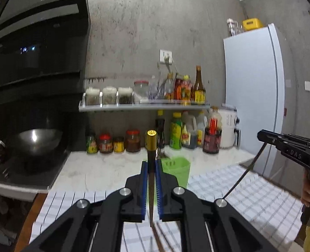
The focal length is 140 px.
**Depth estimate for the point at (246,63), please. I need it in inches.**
30.8 inches

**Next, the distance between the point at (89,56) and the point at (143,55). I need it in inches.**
13.5 inches

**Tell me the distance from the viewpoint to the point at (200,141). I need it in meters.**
0.907 meters

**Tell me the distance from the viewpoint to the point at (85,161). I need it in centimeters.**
65.7 centimeters

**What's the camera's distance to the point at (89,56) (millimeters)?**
683 millimeters

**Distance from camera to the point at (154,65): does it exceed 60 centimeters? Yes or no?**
Yes

